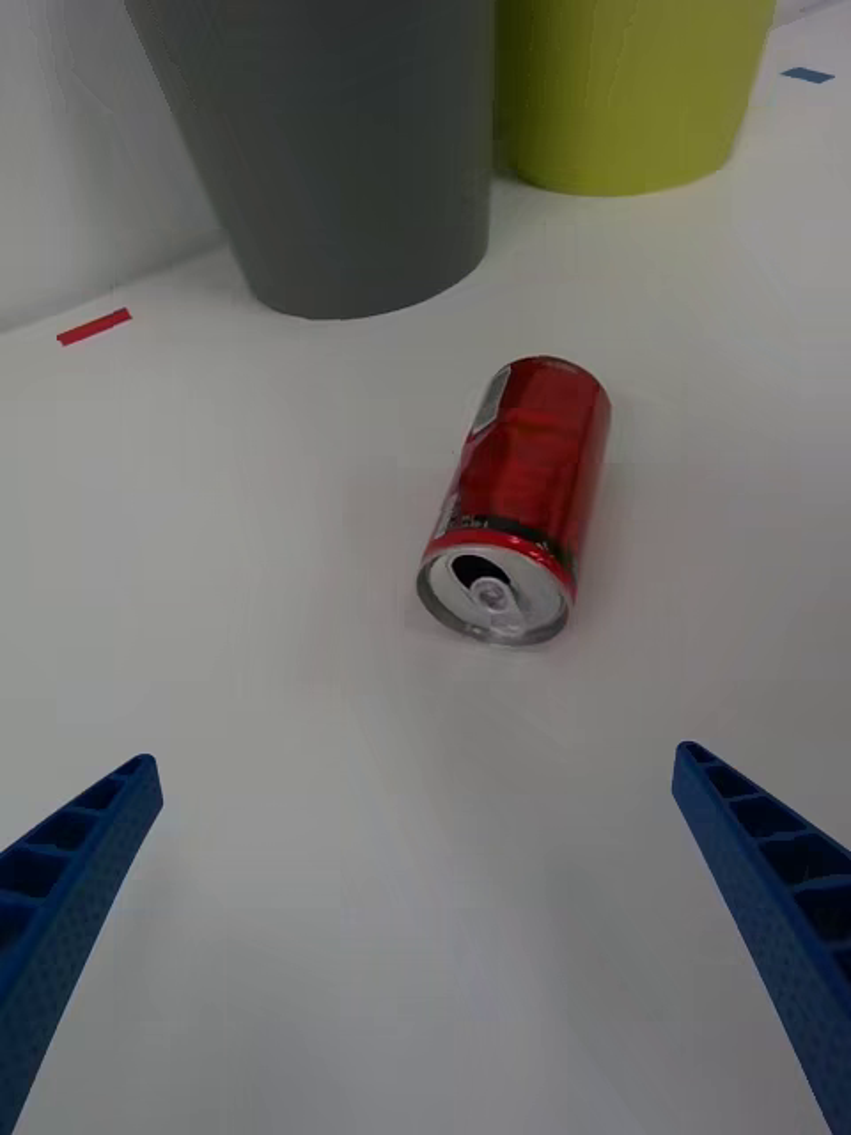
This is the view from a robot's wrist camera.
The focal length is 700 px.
The span of the can at pixel (518, 481) along its longest direction is 111 mm.
The can at pixel (518, 481) measures 48 mm across.
The depth of the can at pixel (518, 481) is 228 mm.
